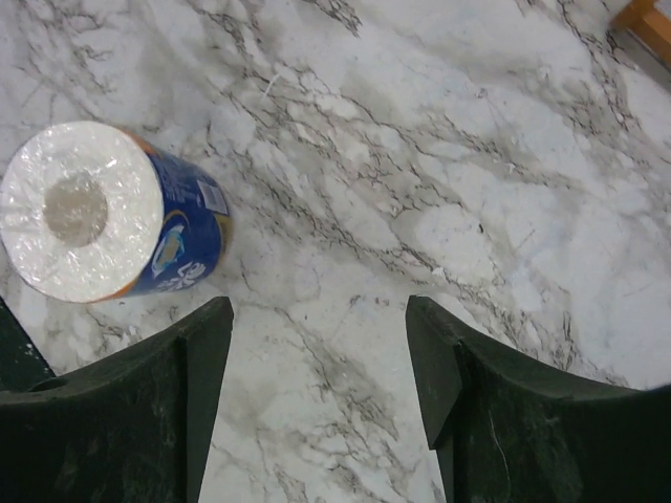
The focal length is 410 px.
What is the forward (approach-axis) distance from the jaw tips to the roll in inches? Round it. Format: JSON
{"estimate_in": 3}

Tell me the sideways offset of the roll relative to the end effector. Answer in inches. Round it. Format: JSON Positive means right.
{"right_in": -5}

